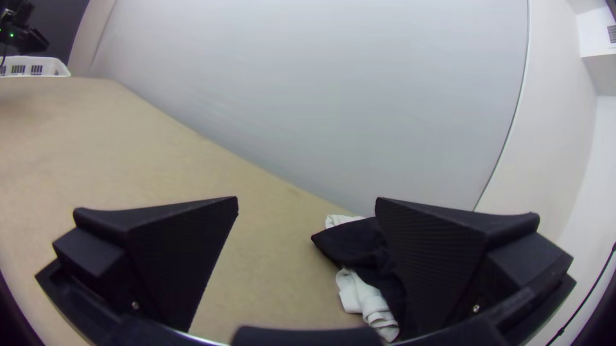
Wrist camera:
Looking at this photo, what's the depth of the spot at pixel (x=394, y=162)? Answer in cm.
60cm.
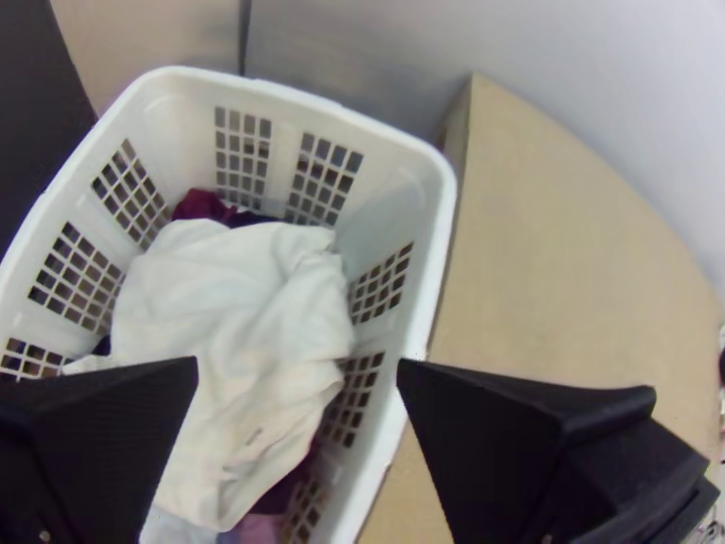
Looking at this photo, what's the depth of the spot at pixel (x=58, y=190)? Answer in cm.
25cm.
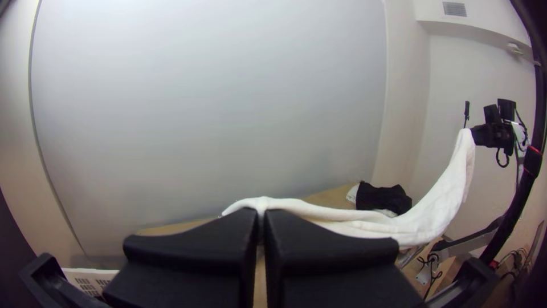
Looking at this photo, what's the depth of the spot at pixel (x=134, y=54)? Answer in cm.
51cm.
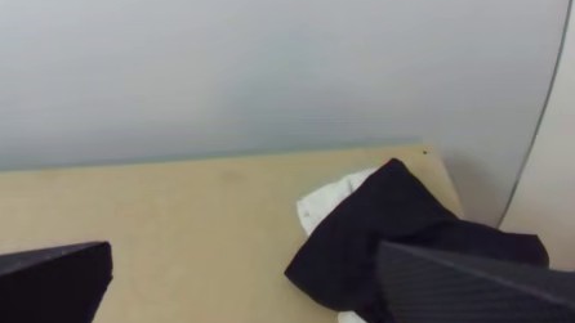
Looking at this photo, what's the depth of the spot at pixel (x=276, y=86)? Answer in cm.
67cm.
